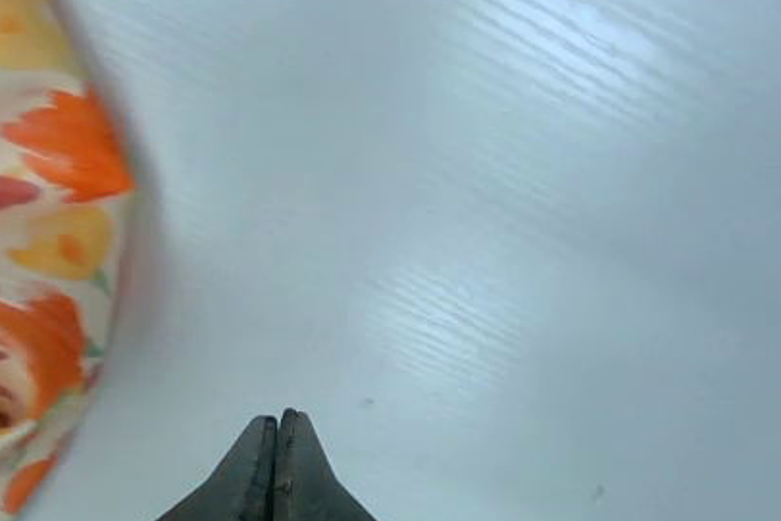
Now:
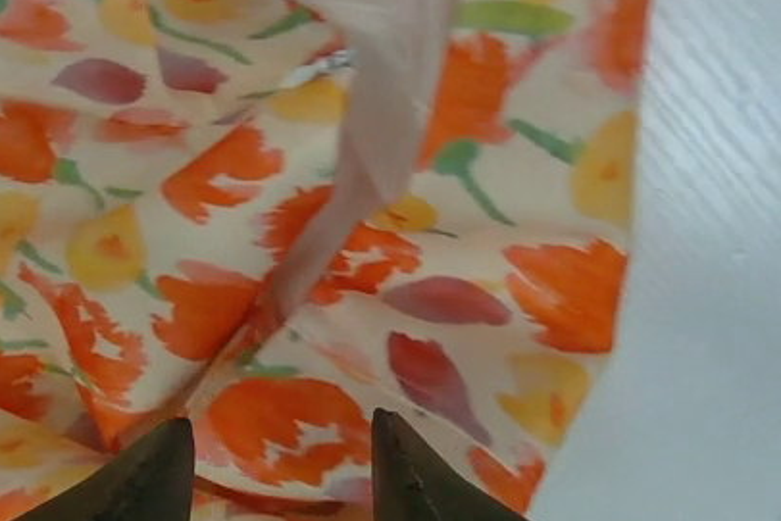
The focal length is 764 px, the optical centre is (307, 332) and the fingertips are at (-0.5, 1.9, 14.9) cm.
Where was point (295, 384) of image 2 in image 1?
out of view
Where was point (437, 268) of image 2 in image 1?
out of view
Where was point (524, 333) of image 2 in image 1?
[54, 200]
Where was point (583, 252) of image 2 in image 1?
[52, 108]
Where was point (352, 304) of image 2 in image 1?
out of view
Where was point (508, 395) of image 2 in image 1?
[17, 248]
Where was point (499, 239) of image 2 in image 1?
out of view
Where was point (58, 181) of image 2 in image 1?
out of view
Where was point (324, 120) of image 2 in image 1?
out of view
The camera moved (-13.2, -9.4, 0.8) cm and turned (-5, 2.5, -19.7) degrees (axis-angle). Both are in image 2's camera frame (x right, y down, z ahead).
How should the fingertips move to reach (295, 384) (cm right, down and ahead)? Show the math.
Match in image 1: out of view, so can't triangulate
Depth by eye ≈ 21.2 cm
Right of the camera = (x − centre x) × depth ÷ focal length = (295 − 307) × 21.2 ÷ 764 = -0.3 cm
Down from the camera = (y − centre y) × depth ÷ focal length = (384 − 332) × 21.2 ÷ 764 = 1.4 cm
From the fingertips = (right, down, depth) − fingertips = (-0.3, 1.4, 21.2) − (-0.5, 1.9, 14.9) = (0.2, -0.5, 6.3) cm
Between the fingers? no
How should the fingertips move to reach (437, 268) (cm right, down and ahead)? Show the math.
Match in image 1: out of view, so can't triangulate
Depth by eye ≈ 22.0 cm
Right of the camera = (x − centre x) × depth ÷ focal length = (437 − 307) × 22.0 ÷ 764 = 3.7 cm
Down from the camera = (y − centre y) × depth ÷ focal length = (268 − 332) × 22.0 ÷ 764 = -1.8 cm
From the fingertips = (right, down, depth) − fingertips = (3.7, -1.8, 22.0) − (-0.5, 1.9, 14.9) = (4.2, -3.7, 7.1) cm
Between the fingers? no
